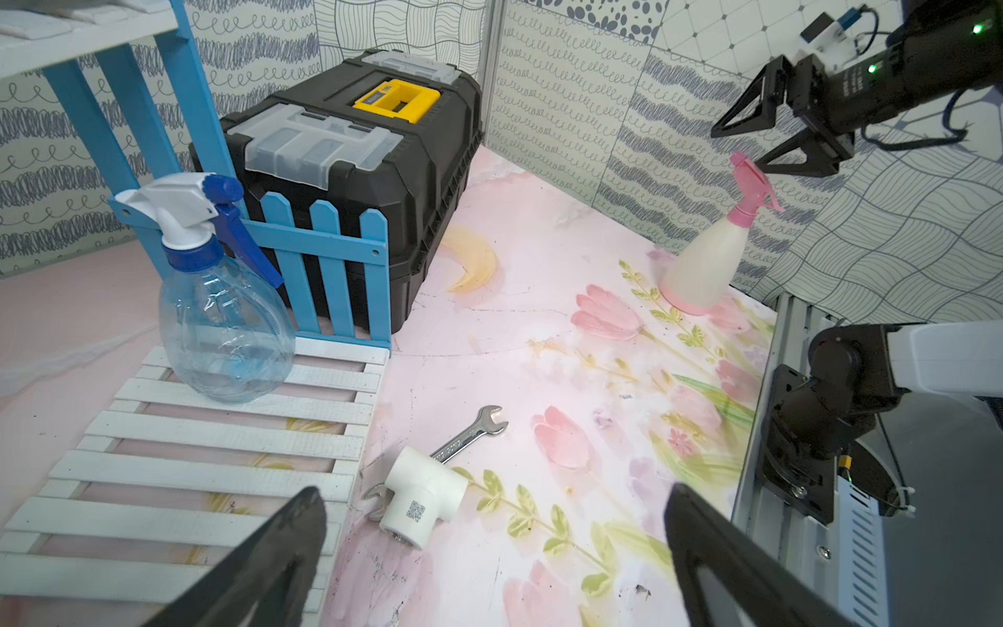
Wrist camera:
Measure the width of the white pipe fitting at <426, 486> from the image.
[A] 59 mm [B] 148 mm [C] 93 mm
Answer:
[A] 59 mm
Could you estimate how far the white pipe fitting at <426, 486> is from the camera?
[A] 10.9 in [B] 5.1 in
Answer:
[A] 10.9 in
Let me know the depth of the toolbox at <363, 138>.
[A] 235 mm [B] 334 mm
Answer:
[B] 334 mm
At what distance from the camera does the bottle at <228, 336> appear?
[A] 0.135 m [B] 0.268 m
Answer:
[B] 0.268 m
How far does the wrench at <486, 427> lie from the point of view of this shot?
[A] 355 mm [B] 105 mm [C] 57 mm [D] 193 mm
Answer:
[A] 355 mm
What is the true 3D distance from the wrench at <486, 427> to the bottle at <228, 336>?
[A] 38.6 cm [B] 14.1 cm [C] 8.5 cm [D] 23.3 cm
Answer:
[D] 23.3 cm
